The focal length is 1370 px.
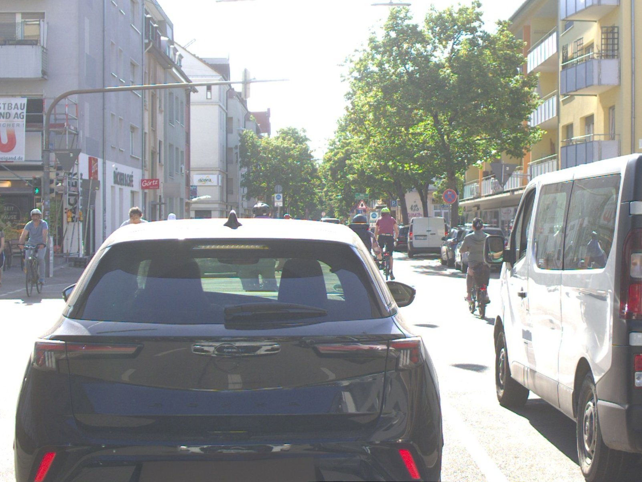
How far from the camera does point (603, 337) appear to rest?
799 centimetres

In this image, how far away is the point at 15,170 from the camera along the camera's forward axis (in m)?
46.8

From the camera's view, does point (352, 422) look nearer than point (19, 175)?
Yes

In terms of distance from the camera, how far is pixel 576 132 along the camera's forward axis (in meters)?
58.8

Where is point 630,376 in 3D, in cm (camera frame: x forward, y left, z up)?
(736, -165, -72)

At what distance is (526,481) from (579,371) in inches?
31.9

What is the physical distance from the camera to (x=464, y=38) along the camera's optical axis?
5578 cm

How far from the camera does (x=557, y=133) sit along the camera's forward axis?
68.0 m

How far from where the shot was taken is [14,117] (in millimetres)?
44363

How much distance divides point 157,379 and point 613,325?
338 cm

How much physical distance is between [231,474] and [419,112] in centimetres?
4988

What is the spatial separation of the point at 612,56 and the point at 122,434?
4394 centimetres

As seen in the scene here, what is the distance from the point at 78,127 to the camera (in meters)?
44.4

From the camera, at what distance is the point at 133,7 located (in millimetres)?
57008

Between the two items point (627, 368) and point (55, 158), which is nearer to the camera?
point (627, 368)

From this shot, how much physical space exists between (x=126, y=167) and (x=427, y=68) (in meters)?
12.7

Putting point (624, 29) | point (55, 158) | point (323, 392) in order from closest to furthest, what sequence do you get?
point (323, 392)
point (55, 158)
point (624, 29)

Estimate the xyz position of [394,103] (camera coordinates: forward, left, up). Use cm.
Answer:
(5505, -295, 546)

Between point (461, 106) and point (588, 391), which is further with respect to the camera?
point (461, 106)

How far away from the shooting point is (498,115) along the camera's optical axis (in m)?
53.2

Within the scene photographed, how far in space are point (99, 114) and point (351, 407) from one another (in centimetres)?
4369

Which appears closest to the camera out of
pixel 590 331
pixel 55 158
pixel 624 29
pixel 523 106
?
pixel 590 331

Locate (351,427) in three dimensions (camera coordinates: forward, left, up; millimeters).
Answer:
(5387, -120, -727)
